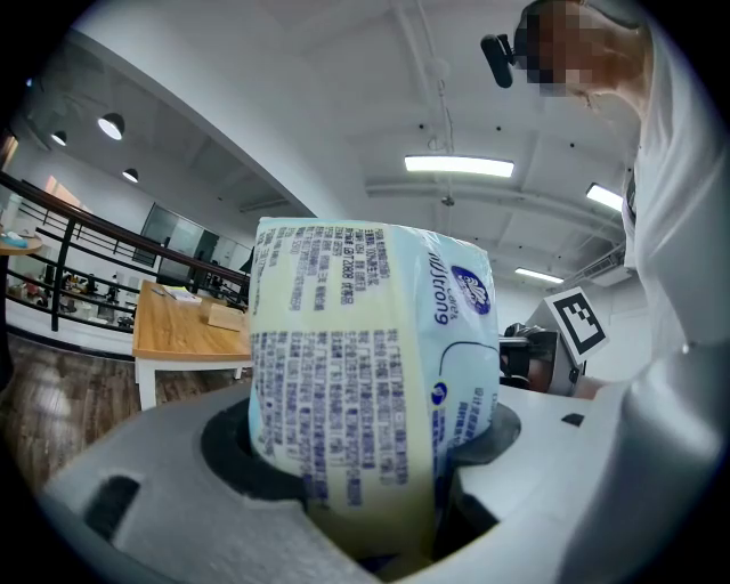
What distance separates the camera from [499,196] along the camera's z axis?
2.236 metres

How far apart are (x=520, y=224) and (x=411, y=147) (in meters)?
2.583

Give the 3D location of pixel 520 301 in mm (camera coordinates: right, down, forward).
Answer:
(4255, 303, 3749)

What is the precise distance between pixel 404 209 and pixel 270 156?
2890 mm

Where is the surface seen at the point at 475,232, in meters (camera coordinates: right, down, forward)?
(2.553, -1.354, 3.474)

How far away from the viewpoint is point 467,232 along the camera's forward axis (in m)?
3.575

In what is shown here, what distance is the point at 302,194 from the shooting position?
78.90 inches

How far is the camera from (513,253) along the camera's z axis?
330.8cm

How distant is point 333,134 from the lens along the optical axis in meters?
2.092

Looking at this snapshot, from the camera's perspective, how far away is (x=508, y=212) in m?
2.559

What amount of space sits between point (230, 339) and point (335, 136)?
305.1 centimetres

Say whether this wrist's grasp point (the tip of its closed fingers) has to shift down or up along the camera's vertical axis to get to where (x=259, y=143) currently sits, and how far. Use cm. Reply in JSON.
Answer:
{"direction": "up", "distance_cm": 158.5}

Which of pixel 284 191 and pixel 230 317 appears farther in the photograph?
pixel 284 191

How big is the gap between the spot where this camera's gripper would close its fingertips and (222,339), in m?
0.765

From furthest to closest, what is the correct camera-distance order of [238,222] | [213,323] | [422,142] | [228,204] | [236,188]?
[238,222], [228,204], [236,188], [422,142], [213,323]

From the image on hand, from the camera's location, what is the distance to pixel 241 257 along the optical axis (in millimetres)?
6531

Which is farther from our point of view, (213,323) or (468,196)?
(468,196)

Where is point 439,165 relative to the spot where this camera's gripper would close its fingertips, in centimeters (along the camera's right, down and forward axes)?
(83.7, -145.7, 148.9)

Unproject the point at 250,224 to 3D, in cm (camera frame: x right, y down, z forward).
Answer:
(-483.9, -283.0, 628.1)

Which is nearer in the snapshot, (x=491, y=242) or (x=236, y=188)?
(x=491, y=242)

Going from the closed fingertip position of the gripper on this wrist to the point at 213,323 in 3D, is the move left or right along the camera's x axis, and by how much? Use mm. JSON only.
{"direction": "left", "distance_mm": 705}

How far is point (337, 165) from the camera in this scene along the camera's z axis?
94.15 inches

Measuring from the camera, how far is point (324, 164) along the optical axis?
2180 mm

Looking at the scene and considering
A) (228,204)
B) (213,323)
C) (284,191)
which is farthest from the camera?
(228,204)

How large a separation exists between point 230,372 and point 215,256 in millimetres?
6485

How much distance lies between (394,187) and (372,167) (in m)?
0.567

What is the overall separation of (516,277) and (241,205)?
944.8 centimetres
